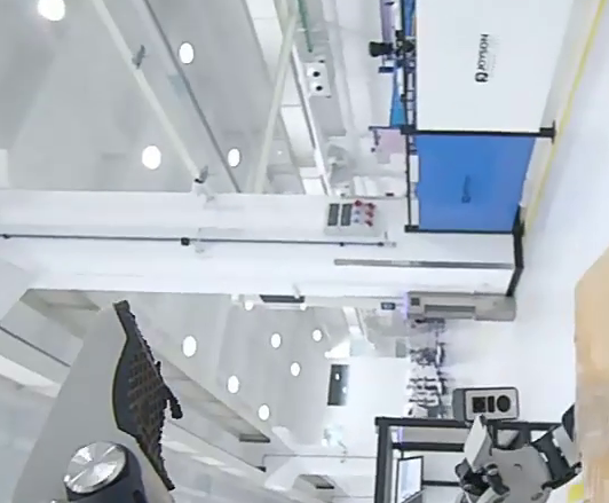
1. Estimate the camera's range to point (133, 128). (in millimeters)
5270 millimeters.
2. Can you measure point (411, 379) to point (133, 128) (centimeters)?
336.3 centimeters.
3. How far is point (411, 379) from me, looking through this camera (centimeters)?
538.0 centimeters.
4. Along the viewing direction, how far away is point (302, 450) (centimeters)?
609.6 centimeters.
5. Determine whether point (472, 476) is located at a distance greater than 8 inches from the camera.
Yes.
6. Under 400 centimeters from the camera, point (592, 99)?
Yes.
